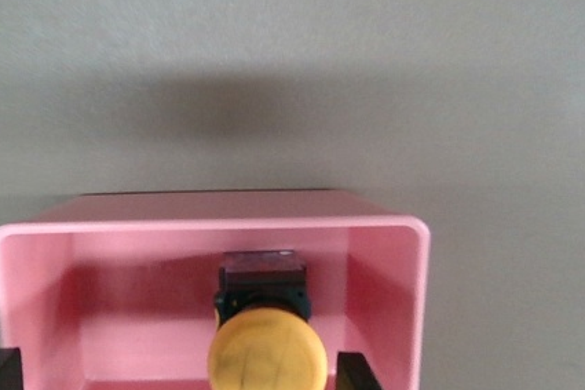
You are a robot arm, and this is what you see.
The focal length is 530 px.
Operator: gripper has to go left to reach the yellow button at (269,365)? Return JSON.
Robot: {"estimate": false}
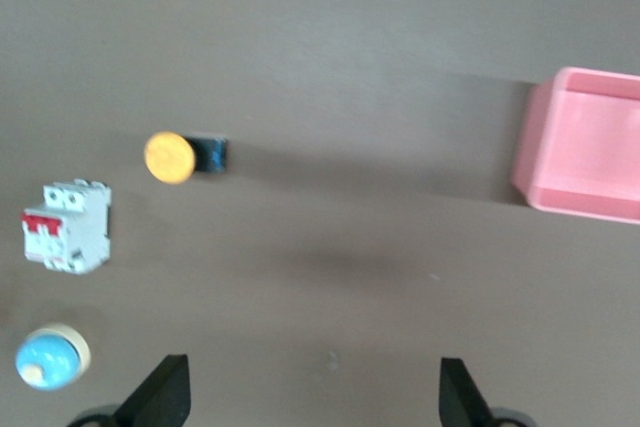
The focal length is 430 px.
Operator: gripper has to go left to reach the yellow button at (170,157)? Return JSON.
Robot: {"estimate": true}
